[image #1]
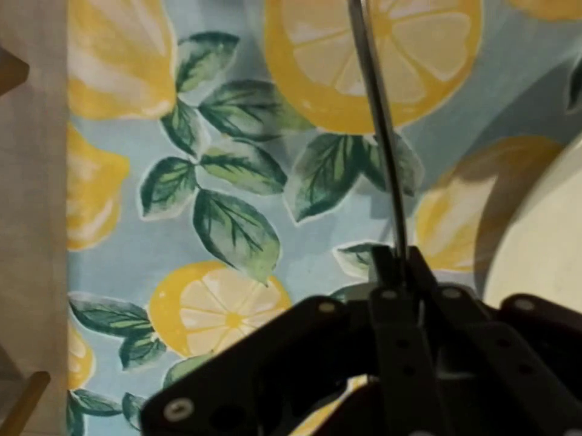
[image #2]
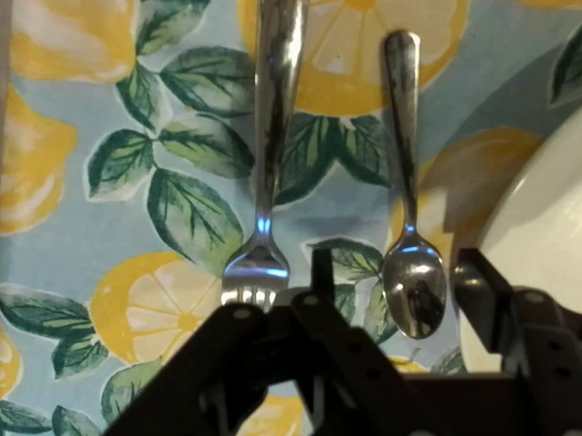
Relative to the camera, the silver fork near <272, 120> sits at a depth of 6 inches.
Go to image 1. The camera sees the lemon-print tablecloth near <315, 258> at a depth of 8 inches.
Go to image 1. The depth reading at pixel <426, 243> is 8 inches.
